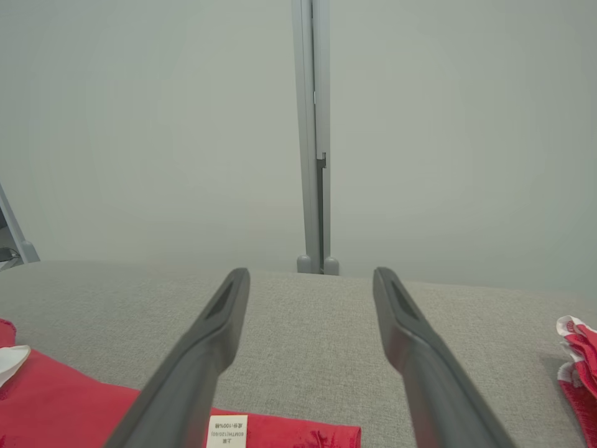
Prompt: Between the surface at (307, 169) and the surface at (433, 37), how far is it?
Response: ~35.5cm

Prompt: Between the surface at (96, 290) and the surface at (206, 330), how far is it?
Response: ~47.9cm

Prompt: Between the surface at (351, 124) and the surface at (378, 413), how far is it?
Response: ~57.9cm

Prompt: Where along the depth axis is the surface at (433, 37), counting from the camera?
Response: ~58.8cm

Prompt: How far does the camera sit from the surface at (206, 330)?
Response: ~7.6cm

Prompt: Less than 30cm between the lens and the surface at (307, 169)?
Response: no

